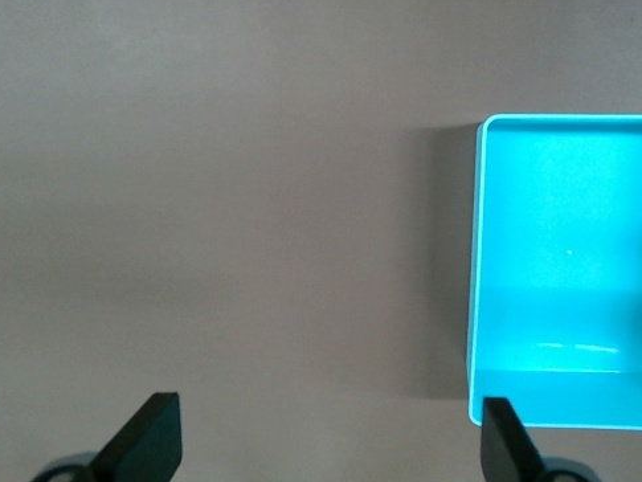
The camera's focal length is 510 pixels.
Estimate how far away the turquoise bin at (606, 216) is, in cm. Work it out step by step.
Physical size ≈ 31.1 cm
Edges: (600, 426), (615, 115)
Size in the image = √((615 − 600)² + (426 − 115)²) = 311 px
Depth = focal length × physical size ÷ size in the image = 510 × 31.1 ÷ 311 = 51.0 cm
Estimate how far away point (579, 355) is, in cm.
58.0
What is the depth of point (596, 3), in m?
0.499
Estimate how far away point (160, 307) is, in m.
0.594
